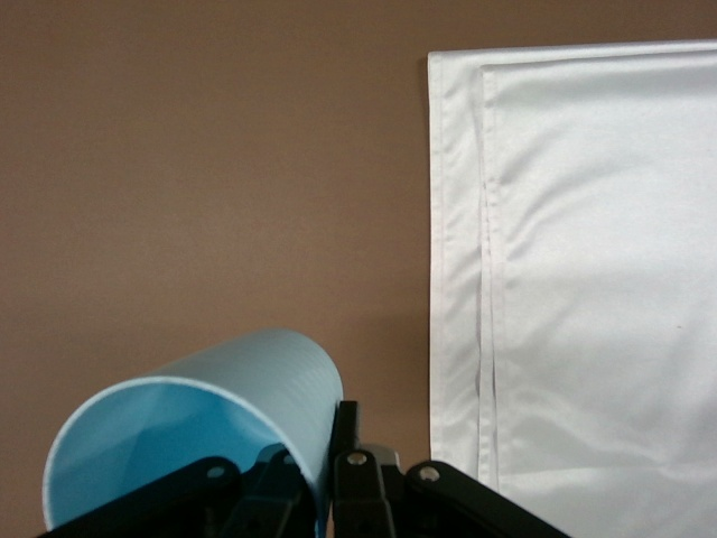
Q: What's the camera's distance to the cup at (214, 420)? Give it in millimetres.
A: 183 millimetres
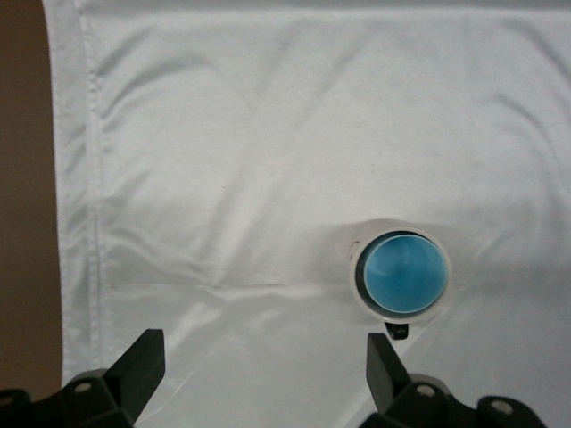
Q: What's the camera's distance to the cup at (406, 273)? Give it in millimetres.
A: 320 millimetres
